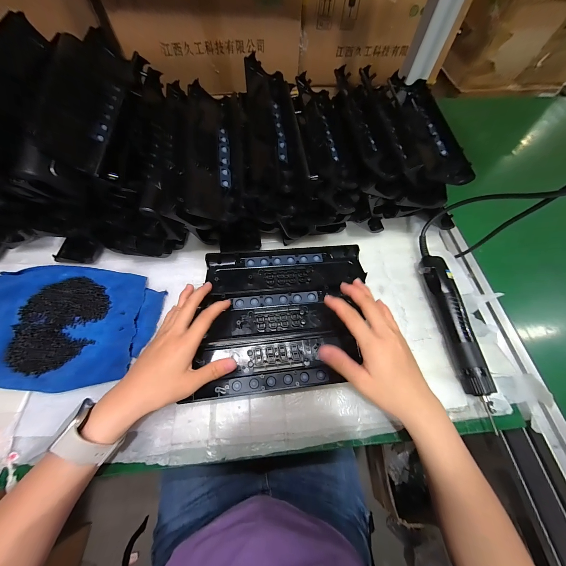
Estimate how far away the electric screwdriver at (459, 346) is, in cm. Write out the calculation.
Opposite edges: (420, 236), (496, 434)
Real span parallel to the image plane ≈ 30.6 cm
Apparent span = √((496 − 420)² + (434 − 236)²) = 212 px
Focal length ≈ 240 px
Depth = focal length × real span ÷ apparent span = 240 × 30.6 ÷ 212 = 34.6 cm
